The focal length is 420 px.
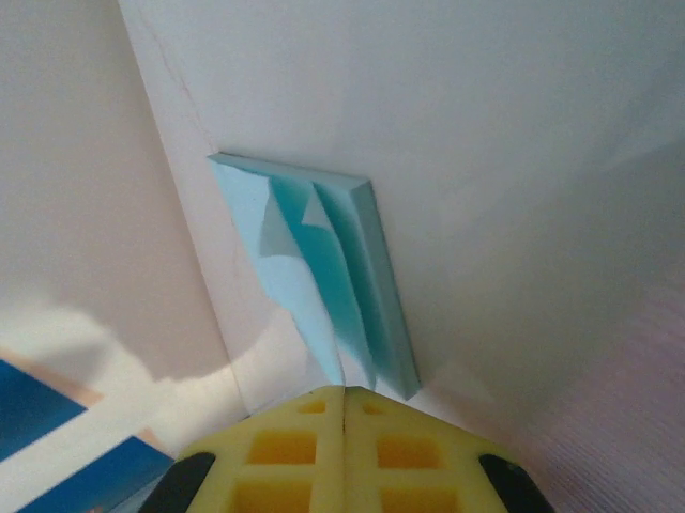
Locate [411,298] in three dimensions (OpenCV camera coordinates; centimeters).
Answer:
(1.3, 0.8, 7.6)

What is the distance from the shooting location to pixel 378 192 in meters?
0.069

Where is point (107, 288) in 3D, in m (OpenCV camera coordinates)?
(-0.144, 0.019, 0.258)

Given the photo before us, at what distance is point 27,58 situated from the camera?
14.3cm

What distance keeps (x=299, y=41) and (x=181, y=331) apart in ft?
1.092

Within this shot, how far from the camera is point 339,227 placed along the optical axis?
0.260ft

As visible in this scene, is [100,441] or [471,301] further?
[100,441]

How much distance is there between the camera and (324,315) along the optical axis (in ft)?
0.315

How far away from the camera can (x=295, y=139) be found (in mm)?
84

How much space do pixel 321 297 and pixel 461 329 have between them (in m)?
0.036

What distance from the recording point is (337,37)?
5.8 cm

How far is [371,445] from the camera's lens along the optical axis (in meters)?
0.067

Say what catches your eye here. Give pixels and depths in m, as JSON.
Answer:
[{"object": "pale blue notepad", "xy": [332, 267], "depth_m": 0.088}]

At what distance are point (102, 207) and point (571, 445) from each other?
0.220 meters

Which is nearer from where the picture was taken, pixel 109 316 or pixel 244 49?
pixel 244 49

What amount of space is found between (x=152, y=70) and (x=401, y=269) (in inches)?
4.98

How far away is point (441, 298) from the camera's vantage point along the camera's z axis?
0.224ft
